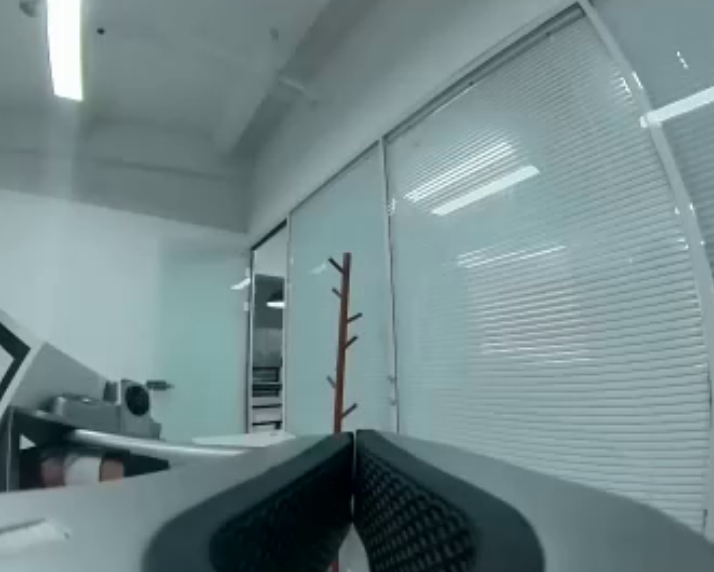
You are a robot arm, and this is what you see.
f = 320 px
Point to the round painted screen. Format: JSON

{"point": null}

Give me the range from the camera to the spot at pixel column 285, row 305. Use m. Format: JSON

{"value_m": 2.46}

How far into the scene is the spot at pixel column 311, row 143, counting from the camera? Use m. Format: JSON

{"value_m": 2.40}

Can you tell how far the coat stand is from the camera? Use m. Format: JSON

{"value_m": 1.46}

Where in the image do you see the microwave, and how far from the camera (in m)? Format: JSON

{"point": null, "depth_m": null}

